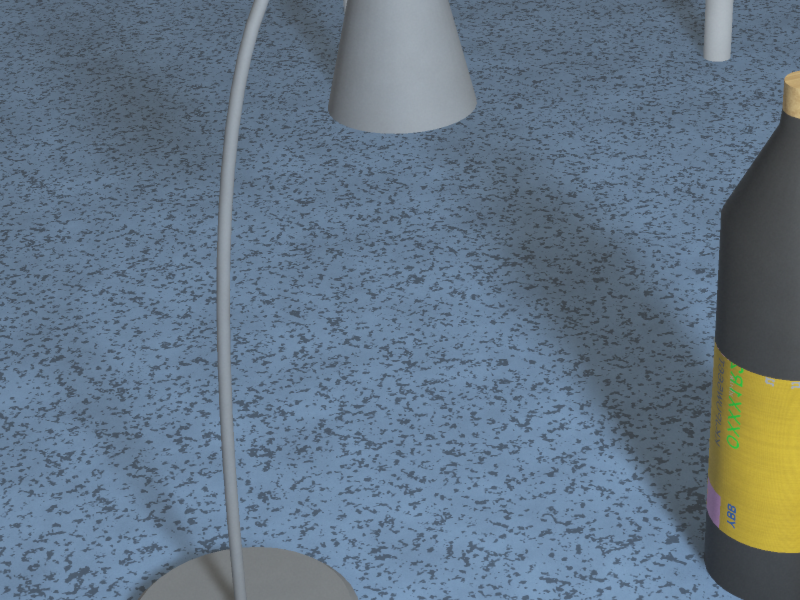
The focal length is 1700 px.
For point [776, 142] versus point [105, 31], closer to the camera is point [776, 142].
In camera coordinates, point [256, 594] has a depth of 1.00m.
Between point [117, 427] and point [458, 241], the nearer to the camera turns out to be point [117, 427].
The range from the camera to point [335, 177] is 1.56m.
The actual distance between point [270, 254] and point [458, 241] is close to 0.16m.
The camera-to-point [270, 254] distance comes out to 1.43m.
